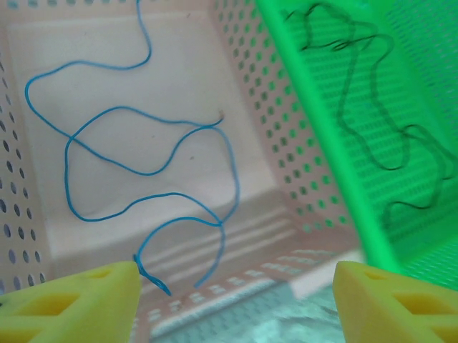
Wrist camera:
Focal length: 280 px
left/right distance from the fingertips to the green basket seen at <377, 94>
right: 166 millimetres

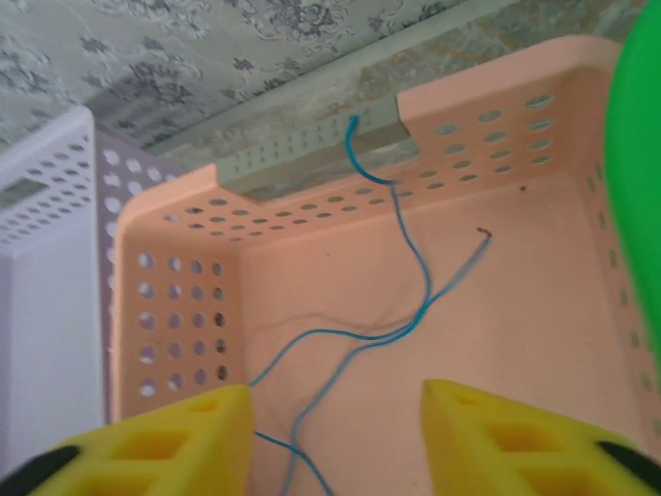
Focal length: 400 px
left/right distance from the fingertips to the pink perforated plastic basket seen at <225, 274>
left: 64 millimetres

